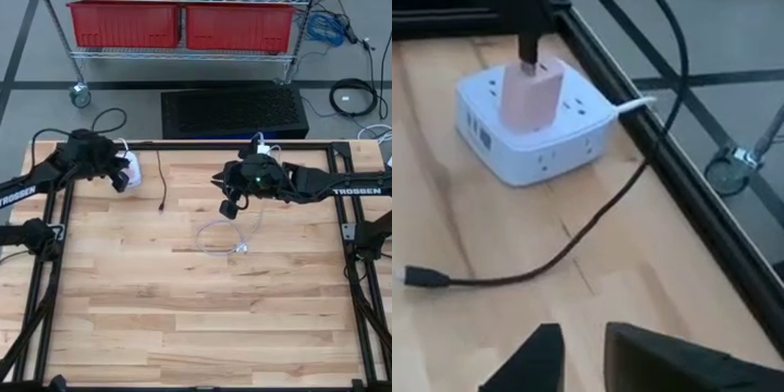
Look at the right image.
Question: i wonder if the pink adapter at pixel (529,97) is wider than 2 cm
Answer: yep

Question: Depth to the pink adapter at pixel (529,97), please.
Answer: 37.6 cm

